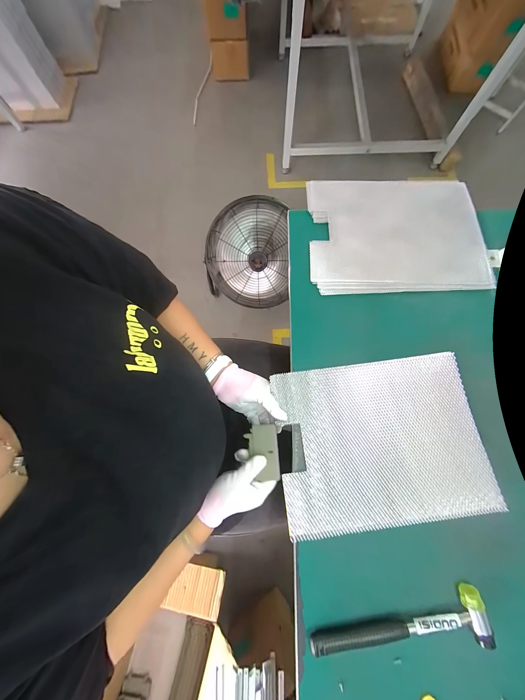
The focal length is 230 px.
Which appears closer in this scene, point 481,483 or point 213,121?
point 481,483

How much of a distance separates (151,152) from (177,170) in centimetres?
18.5

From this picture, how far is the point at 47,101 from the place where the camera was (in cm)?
151.1

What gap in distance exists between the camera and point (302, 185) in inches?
54.58

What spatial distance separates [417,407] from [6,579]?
0.500 meters

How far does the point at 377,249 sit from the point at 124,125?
2.009 meters

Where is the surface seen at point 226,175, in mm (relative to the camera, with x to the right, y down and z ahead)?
(-255, -1227, 1627)

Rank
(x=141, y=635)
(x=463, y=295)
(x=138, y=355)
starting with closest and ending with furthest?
(x=138, y=355), (x=463, y=295), (x=141, y=635)

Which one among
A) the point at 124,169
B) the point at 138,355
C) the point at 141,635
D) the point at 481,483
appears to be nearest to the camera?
the point at 138,355

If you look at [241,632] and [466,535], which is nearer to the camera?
[466,535]

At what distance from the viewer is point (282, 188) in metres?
1.421

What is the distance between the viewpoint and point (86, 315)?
0.653ft

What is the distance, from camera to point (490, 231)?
455 mm

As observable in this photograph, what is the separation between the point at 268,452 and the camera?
15.10 inches

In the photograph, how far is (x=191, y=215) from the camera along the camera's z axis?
5.705ft

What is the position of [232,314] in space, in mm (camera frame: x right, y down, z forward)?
(-166, -195, 1289)

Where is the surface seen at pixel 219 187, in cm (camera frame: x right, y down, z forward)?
(-30.2, -115.4, 164.4)

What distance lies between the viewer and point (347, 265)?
453 mm

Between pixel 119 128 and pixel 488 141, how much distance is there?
2.380 meters

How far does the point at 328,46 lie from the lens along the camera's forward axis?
1.481 meters

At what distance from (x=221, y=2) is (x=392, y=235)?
1930 mm

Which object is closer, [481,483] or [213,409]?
[213,409]

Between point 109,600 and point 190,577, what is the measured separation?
622mm
